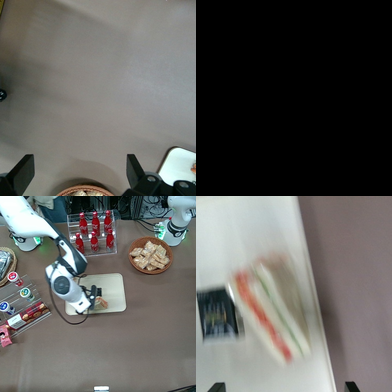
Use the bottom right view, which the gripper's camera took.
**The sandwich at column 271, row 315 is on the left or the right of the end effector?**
left

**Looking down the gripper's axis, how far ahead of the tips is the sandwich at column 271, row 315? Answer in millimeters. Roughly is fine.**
66

